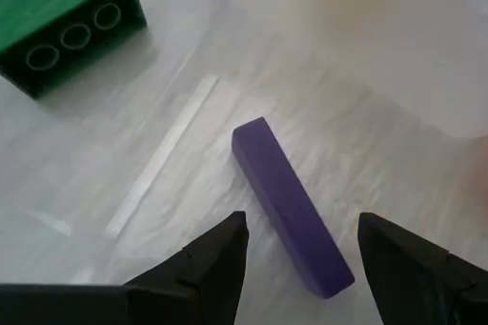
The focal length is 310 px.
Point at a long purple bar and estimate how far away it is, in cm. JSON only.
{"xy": [286, 218], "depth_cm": 12.2}
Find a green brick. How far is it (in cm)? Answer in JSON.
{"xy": [53, 38], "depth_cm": 12.4}
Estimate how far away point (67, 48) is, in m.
0.140
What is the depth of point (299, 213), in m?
0.123
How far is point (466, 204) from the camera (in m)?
0.162
